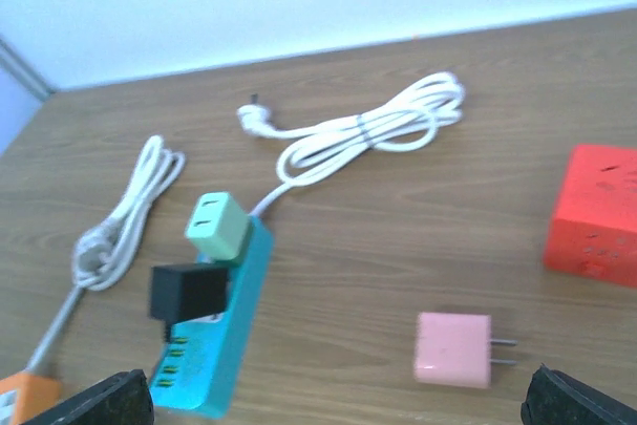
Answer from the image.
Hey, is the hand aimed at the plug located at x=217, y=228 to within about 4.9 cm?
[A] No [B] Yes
A
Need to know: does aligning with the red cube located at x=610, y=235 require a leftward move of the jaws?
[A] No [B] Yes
A
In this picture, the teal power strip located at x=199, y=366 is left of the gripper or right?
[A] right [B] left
B
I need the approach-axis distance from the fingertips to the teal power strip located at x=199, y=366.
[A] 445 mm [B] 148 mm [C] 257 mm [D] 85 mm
B
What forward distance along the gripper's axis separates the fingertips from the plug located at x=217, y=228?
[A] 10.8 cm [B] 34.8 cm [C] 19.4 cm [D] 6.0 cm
C
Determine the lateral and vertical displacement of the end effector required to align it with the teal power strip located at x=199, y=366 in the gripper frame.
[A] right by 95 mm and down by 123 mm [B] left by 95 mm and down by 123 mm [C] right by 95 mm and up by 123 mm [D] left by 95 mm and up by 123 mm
B
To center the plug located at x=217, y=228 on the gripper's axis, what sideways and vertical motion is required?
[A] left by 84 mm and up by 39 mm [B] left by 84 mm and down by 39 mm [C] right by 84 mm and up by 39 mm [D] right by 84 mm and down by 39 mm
B
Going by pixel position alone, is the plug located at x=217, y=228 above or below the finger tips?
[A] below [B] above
B
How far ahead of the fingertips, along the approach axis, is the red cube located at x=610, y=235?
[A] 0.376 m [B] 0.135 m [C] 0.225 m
B
